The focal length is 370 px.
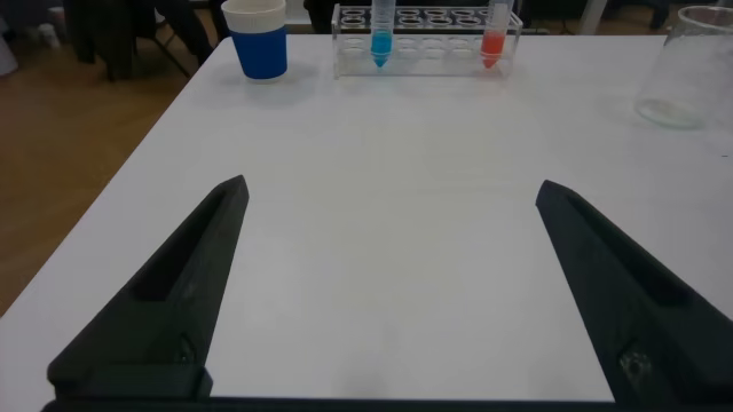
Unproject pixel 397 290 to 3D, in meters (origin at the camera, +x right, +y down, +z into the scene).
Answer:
(0.027, 0.060, 0.259)

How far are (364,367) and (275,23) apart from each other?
15.52 inches

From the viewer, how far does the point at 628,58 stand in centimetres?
54.4

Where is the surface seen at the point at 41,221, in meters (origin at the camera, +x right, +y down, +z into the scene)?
(-1.134, 0.060, 1.304)

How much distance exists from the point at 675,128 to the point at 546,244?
0.861ft

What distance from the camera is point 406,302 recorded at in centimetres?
25.2

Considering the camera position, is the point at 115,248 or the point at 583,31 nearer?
the point at 115,248

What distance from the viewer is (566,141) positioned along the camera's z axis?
0.391 m

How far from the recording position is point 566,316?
24.4 centimetres

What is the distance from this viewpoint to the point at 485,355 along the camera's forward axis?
22.6 cm

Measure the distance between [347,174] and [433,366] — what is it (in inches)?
7.45

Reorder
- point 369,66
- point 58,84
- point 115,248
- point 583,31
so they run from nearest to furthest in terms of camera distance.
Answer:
point 115,248 → point 369,66 → point 583,31 → point 58,84

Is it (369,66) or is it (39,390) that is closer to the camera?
(39,390)

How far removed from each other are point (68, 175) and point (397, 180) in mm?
1676

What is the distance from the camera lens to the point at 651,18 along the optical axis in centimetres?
282.9

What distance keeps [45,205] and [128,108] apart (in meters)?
0.719

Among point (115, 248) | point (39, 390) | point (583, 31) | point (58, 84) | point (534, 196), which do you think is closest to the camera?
point (39, 390)

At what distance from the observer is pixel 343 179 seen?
1.132ft

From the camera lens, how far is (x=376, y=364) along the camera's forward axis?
0.727ft

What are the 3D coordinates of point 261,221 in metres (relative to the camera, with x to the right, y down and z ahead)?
(-0.081, 0.014, 0.307)

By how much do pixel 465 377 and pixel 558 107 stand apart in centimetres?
36.2

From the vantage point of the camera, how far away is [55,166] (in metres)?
1.533

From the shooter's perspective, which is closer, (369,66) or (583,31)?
(369,66)
